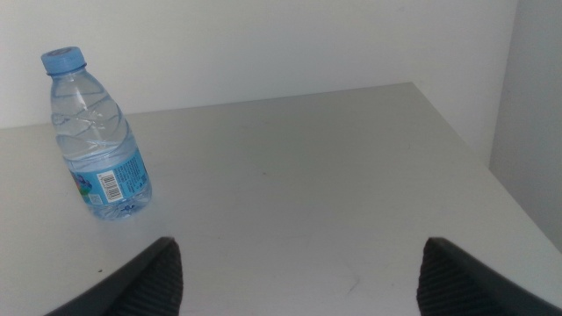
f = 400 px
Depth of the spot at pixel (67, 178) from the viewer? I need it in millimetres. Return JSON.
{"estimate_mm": 481}

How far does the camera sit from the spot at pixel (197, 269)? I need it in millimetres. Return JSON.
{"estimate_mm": 332}

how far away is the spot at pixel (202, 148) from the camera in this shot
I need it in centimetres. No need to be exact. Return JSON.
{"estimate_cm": 51}

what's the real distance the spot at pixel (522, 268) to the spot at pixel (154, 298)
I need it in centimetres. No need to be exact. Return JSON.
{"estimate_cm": 30}

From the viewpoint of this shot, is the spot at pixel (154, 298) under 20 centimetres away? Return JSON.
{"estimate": true}

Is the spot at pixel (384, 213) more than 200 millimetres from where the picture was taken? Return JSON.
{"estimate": true}

